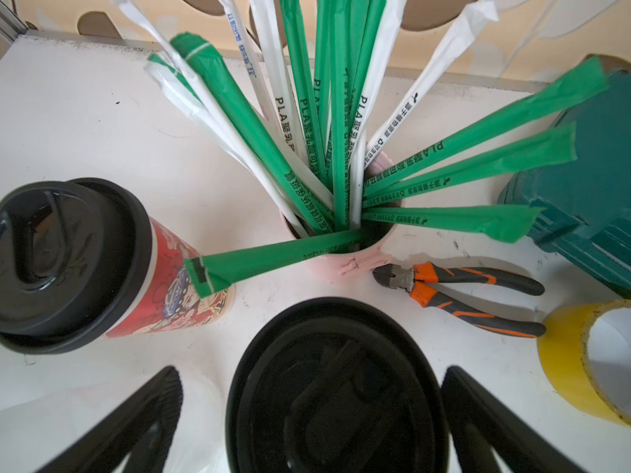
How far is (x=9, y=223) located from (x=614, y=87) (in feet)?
1.633

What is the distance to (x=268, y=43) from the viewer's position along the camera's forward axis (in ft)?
0.484

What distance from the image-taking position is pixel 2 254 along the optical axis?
0.130 metres

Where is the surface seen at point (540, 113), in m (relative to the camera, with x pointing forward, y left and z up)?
(0.120, -0.100, 0.052)

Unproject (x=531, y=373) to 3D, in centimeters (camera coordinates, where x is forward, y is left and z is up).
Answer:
(25.6, -20.1, -11.9)

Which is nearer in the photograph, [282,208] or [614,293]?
[282,208]

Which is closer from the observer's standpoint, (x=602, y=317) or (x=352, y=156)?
(x=352, y=156)

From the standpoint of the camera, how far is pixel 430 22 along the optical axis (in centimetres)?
32.9

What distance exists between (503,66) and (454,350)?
1.140 ft

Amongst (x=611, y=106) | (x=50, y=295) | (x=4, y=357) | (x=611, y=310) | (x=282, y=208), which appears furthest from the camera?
(x=4, y=357)

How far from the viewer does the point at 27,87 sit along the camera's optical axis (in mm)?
426

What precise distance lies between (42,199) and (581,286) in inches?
17.20

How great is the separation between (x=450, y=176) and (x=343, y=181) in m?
0.076

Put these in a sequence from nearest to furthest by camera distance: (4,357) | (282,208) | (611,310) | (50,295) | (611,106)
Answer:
(50,295) → (282,208) → (611,310) → (611,106) → (4,357)

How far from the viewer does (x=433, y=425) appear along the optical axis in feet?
0.303

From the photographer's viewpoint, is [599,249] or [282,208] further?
[599,249]

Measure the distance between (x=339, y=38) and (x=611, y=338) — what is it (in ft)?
1.129

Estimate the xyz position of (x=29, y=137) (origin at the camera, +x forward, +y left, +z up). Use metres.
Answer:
(0.392, 0.438, 0.141)

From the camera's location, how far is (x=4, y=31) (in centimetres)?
48.5

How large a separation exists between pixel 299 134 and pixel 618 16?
0.385m

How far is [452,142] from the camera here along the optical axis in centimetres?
15.1

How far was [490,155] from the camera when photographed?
12.8 centimetres

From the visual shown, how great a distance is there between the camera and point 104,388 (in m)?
0.277
